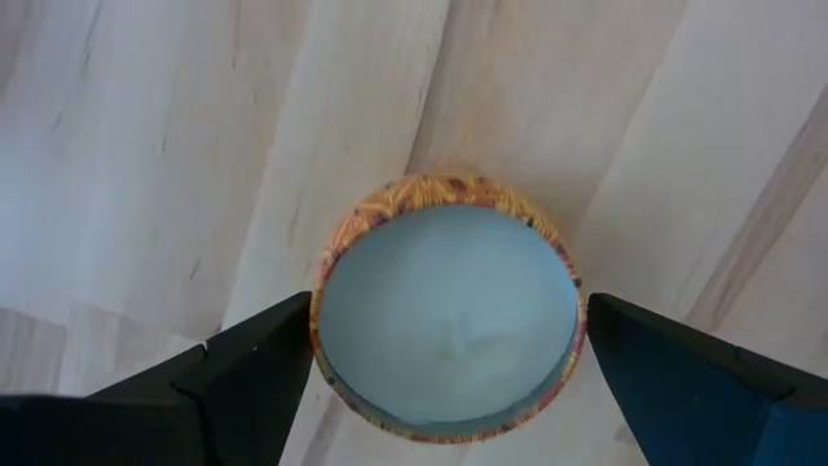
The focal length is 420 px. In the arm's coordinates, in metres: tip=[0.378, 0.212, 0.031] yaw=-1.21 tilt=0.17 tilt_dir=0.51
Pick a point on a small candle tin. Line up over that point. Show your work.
Small candle tin: at (445, 308)
Going straight down, the gripper lands at: (456, 310)
Offset right in the image ≈ -0.003 m
Offset up in the image ≈ 0.006 m
Image right, in the arm's axes = (cos(yaw), sin(yaw)) = (cos(-1.21), sin(-1.21)) = (0.353, -0.936)
Image up, in the arm's axes = (-sin(yaw), cos(yaw)) = (0.936, 0.353)
Move = offset right × image right + offset up × image up = -0.003 × (0.353, -0.936) + 0.006 × (0.936, 0.353) = (0.005, 0.005) m
New position = tip + move = (0.378, 0.212) + (0.005, 0.005) = (0.383, 0.217) m
Distance to move = √(0.005² + 0.005²) = 0.007 m
Lined up to begin with (within 0.02 m)? 0.007 < 0.02, so yes
